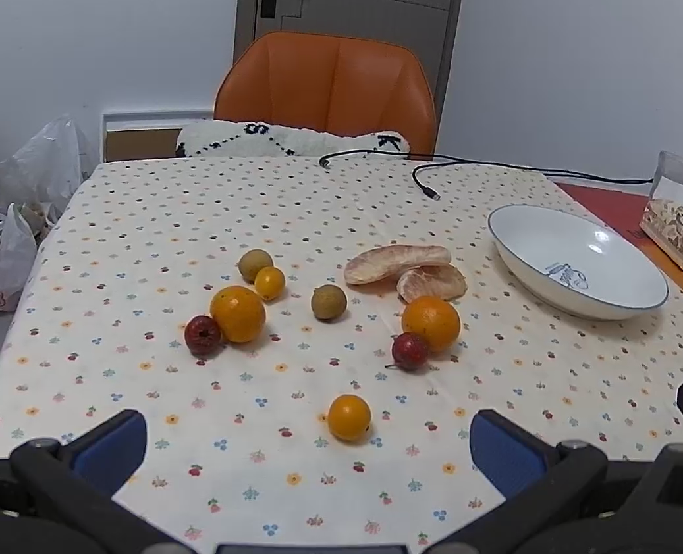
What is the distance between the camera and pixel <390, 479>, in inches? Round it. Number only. 10
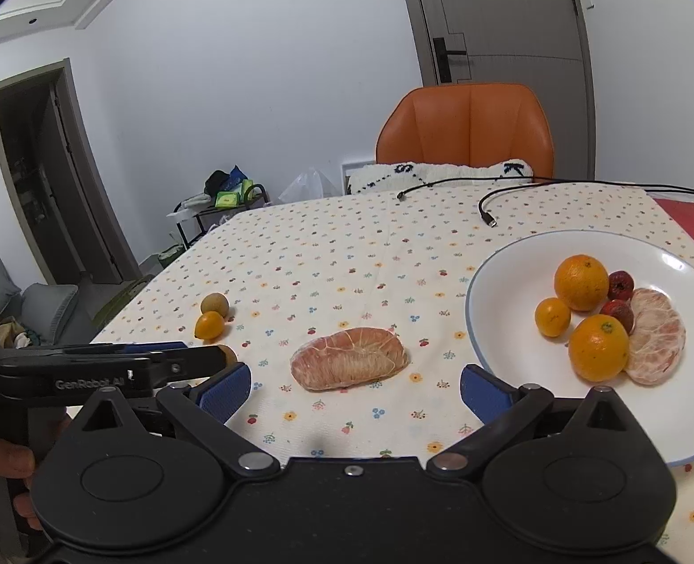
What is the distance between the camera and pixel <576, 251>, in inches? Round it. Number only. 9
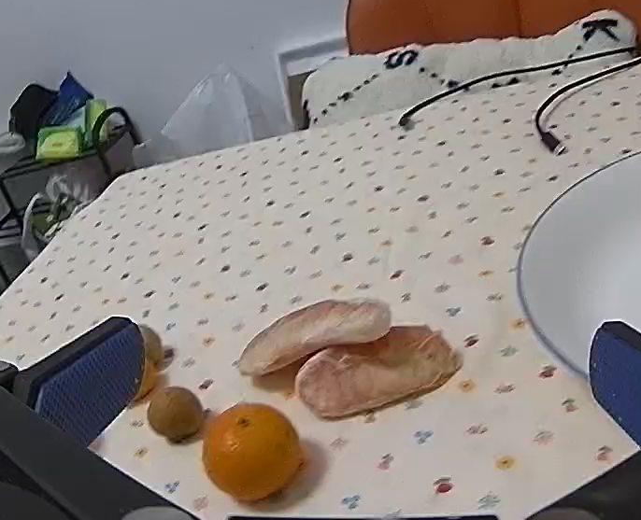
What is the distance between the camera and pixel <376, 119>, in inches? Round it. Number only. 25
